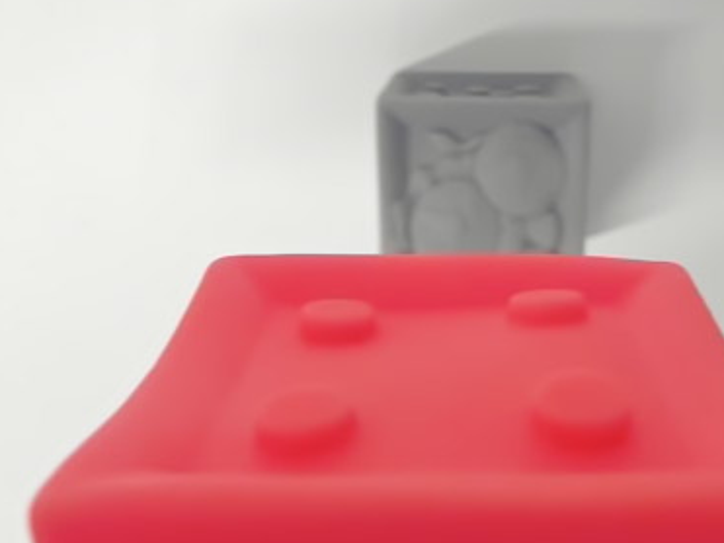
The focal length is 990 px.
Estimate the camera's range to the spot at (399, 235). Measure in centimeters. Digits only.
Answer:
25.5
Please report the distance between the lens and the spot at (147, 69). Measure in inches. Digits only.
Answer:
11.9
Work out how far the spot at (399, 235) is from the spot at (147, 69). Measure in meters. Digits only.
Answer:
0.100
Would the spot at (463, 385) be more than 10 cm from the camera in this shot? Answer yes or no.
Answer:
no
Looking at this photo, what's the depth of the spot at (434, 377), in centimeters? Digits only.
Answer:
8.6
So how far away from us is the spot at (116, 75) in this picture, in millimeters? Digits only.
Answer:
303
